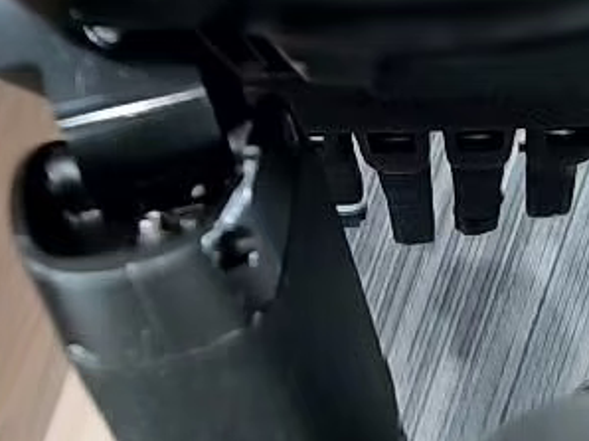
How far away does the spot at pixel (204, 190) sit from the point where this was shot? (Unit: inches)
2.4 in

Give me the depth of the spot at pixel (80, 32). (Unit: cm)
6.0 cm

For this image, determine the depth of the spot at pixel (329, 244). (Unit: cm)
6.6 cm

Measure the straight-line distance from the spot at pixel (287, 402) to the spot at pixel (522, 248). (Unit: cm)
53.6 cm

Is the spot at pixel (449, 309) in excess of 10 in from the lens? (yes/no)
yes

